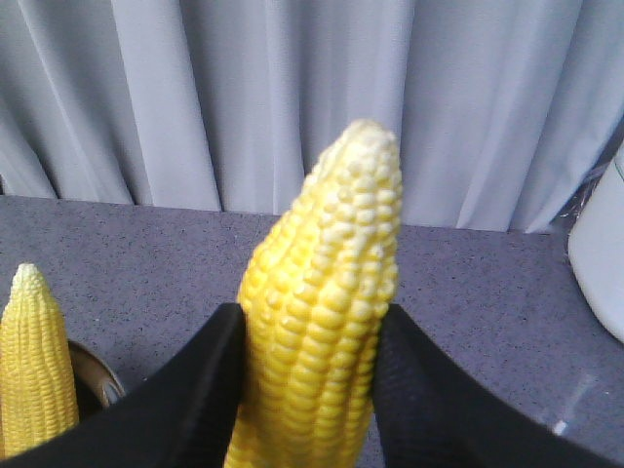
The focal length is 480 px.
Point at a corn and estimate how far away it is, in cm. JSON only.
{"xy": [319, 283], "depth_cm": 10.2}
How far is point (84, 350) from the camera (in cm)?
38.0
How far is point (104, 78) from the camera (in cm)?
59.3
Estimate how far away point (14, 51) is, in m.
0.59
